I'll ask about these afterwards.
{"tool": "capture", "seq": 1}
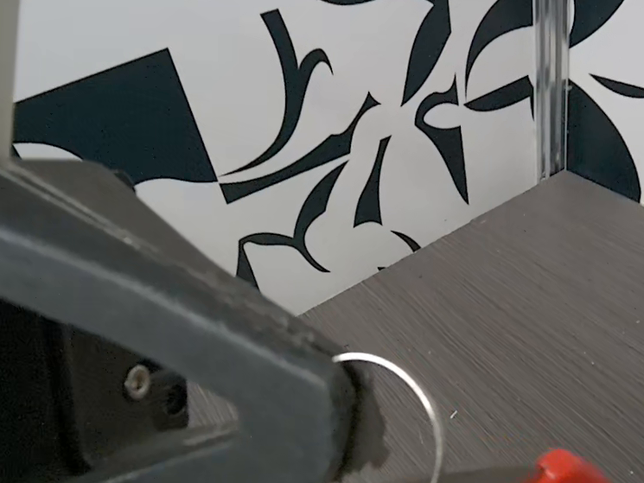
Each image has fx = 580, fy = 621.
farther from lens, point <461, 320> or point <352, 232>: point <352, 232>
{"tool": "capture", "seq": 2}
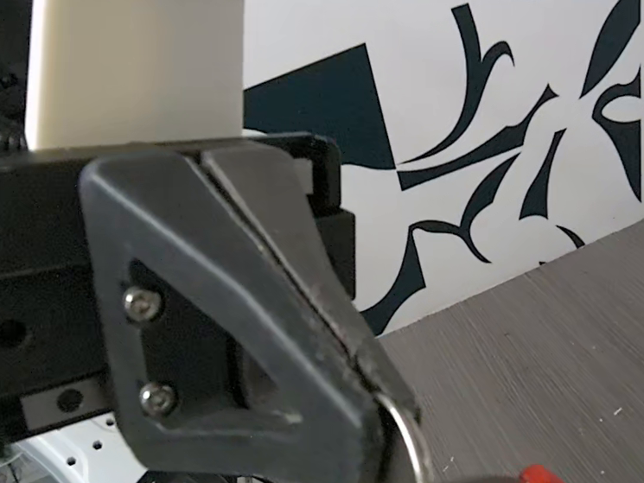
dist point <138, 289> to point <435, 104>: 24in
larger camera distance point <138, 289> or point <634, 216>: point <634, 216>
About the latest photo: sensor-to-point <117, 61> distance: 6in
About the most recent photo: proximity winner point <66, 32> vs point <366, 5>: point <66, 32>
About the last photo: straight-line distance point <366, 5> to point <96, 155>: 22in
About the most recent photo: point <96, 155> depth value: 5in
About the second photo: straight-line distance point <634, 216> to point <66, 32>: 33in
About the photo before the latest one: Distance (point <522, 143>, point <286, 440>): 34in
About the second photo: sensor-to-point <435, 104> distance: 27in
